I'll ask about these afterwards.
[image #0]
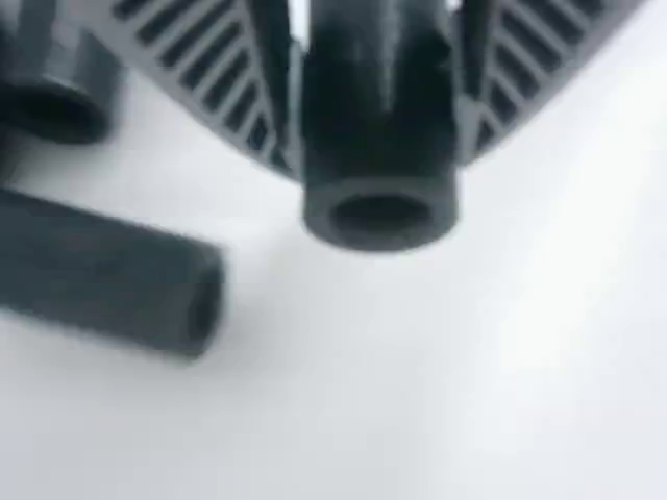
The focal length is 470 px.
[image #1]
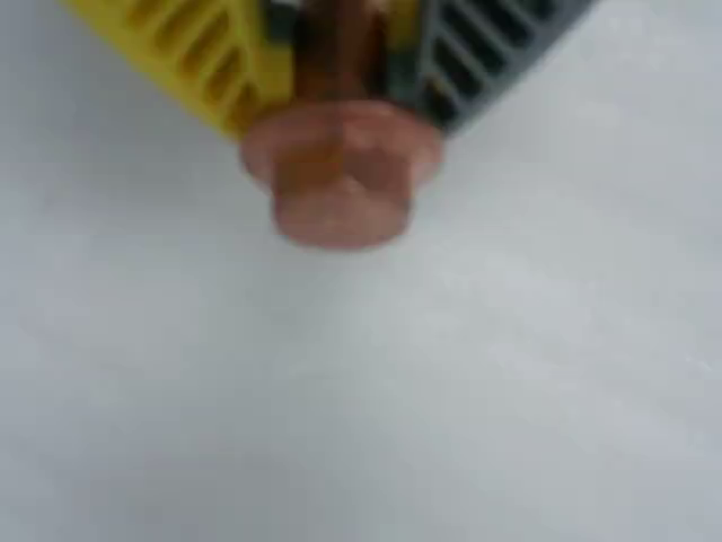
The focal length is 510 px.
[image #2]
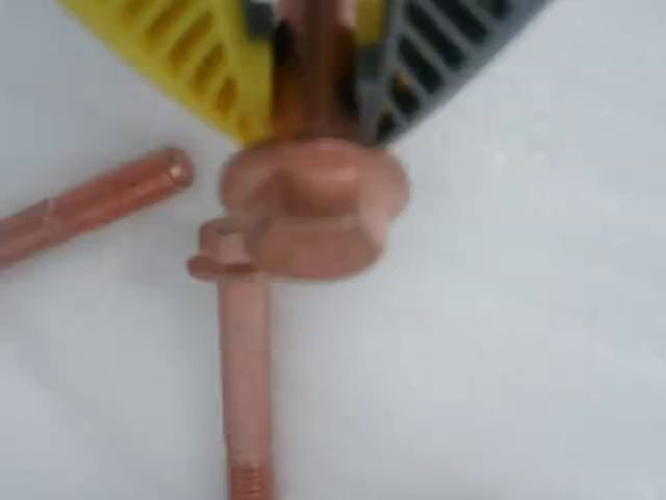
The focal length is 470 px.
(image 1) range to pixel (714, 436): 17 cm
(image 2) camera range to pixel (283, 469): 18 cm
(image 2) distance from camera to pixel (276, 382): 19 cm
